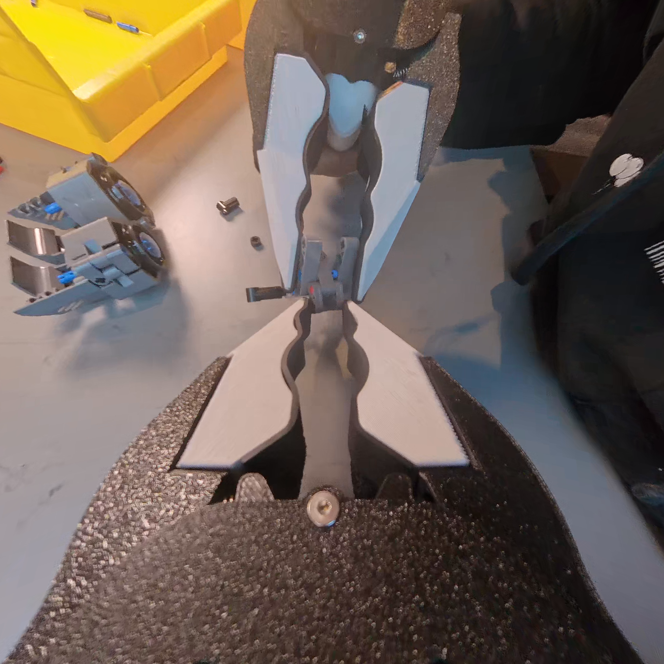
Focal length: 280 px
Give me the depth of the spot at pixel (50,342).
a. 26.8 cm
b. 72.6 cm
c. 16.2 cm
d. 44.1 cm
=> c. 16.2 cm
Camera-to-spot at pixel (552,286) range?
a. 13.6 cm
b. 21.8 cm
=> b. 21.8 cm
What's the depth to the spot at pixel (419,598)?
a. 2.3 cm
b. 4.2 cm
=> b. 4.2 cm
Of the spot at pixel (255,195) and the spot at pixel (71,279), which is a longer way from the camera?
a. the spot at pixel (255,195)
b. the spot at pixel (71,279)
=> a. the spot at pixel (255,195)
